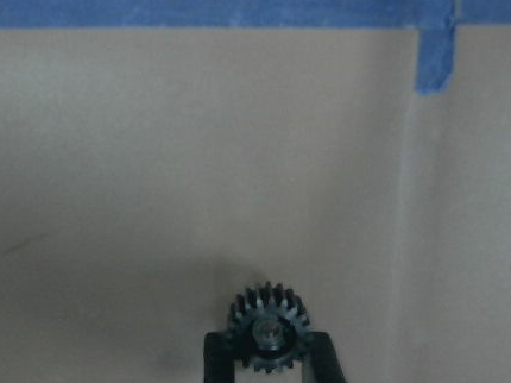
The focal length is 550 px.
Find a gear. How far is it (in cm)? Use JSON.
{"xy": [270, 336], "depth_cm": 15.0}
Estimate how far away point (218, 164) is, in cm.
15.5
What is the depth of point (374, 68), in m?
0.151
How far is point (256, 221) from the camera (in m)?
0.159
